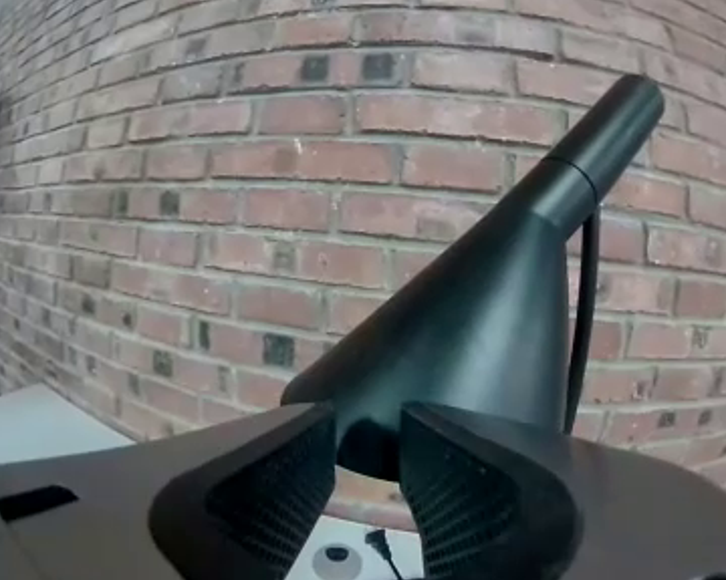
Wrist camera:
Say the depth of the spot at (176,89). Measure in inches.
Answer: about 13.6 in
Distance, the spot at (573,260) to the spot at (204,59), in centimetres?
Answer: about 54.5 cm
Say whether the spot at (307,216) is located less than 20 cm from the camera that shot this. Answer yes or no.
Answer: no
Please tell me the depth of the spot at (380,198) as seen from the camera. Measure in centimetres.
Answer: about 32.1 cm
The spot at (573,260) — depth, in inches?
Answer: about 11.5 in
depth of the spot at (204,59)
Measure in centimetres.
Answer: about 33.0 cm
